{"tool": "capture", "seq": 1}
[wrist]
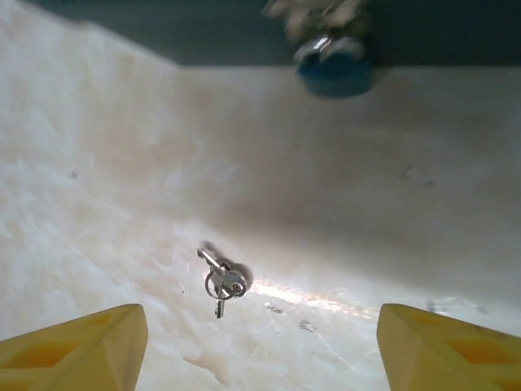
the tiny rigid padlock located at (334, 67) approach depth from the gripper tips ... 4.1 cm.
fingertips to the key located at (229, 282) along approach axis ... 5.3 cm.
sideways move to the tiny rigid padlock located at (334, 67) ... 2.3 cm to the right.
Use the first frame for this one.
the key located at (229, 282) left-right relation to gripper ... Left.
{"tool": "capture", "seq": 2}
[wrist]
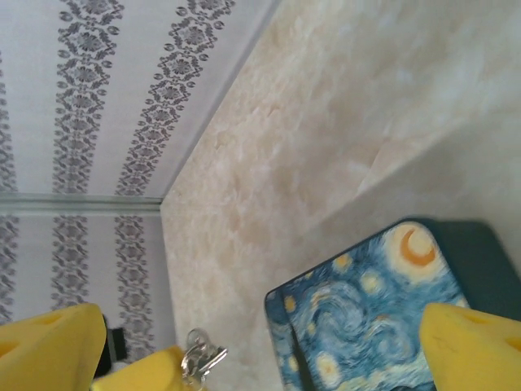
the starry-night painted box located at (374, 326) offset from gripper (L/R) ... 6.8 cm to the right.
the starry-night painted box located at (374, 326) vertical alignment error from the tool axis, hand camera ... 7.9 cm down.
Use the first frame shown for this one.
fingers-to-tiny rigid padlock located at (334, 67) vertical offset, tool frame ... 6.6 cm up.
